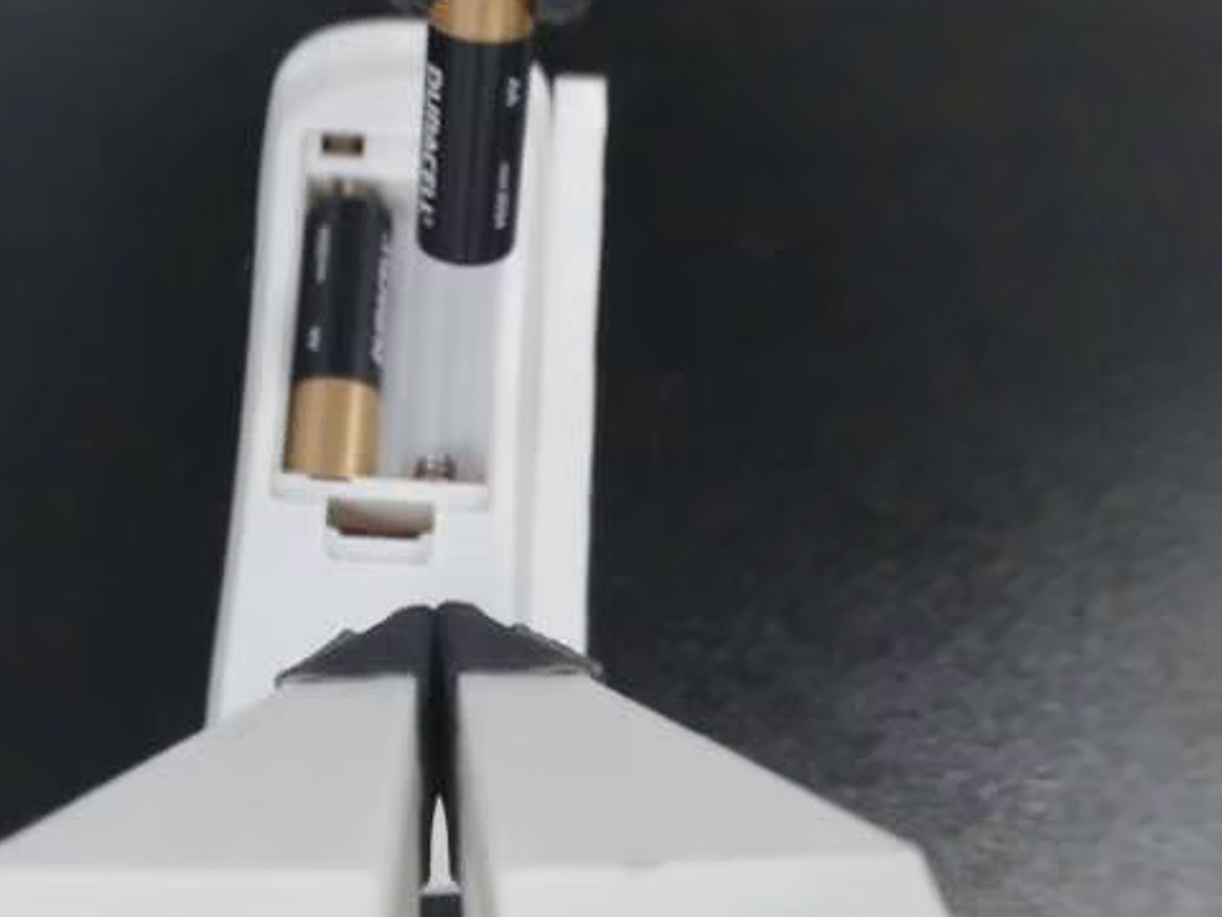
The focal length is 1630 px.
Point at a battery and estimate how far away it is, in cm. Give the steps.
Pixel: (347, 220)
Endpoints: (298, 327), (382, 332)
Span in pixels = √((382 - 298)² + (332 - 327)²) = 84 px
Actual span ≈ 1.2 cm
Depth = focal length × actual span / span in pixels = 1630 × 1.2 / 84 = 23.3 cm
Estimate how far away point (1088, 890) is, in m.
0.243
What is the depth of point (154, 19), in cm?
28.9
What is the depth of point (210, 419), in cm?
26.4
